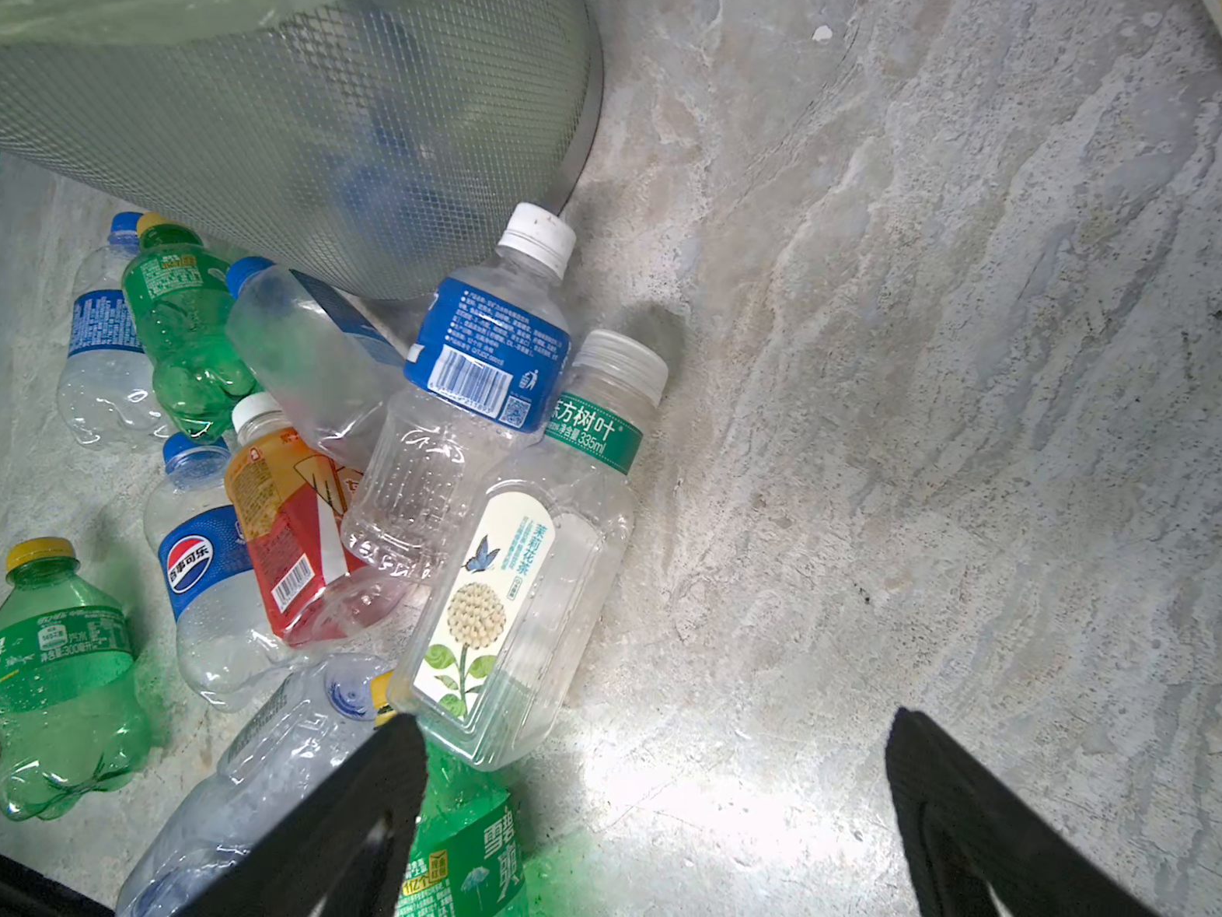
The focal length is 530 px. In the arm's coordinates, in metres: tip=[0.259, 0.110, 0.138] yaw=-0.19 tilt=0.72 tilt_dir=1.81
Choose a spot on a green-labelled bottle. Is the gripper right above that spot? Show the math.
Green-labelled bottle: pixel (65, 714)
Going straight down, the gripper lands at: (758, 630)
Gap right in the image ~ -0.378 m
Gap up in the image ~ -0.054 m
Image right, in the arm's axes = (cos(yaw), sin(yaw)) = (cos(-0.19), sin(-0.19)) = (0.982, -0.189)
Image up, in the arm's axes = (-sin(yaw), cos(yaw)) = (0.189, 0.982)
Move = gap right * image right + gap up * image up = -0.378 * (0.982, -0.189) + (-0.054) * (0.189, 0.982) = (-0.381, 0.018) m
New position = tip + move = (0.259, 0.110) + (-0.381, 0.018) = (-0.122, 0.128) m
Distance to move = sqrt((-0.381)**2 + 0.018**2) = 0.381 m
Lined up (within 0.02 m)? 0.381 >= 0.02, so no
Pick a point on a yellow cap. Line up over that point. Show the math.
Yellow cap: pixel (34, 549)
Going straight down, the gripper lands at: (758, 630)
Gap right in the image ~ -0.439 m
Gap up in the image ~ 0.030 m
Image right, in the arm's axes = (cos(yaw), sin(yaw)) = (cos(-0.19), sin(-0.19)) = (0.982, -0.189)
Image up, in the arm's axes = (-sin(yaw), cos(yaw)) = (0.189, 0.982)
Move = gap right * image right + gap up * image up = -0.439 * (0.982, -0.189) + 0.030 * (0.189, 0.982) = (-0.425, 0.112) m
New position = tip + move = (0.259, 0.110) + (-0.425, 0.112) = (-0.166, 0.222) m
Distance to move = sqrt((-0.425)**2 + 0.112**2) = 0.440 m
Lined up before moving (within 0.02 m)? 0.440 >= 0.02, so no
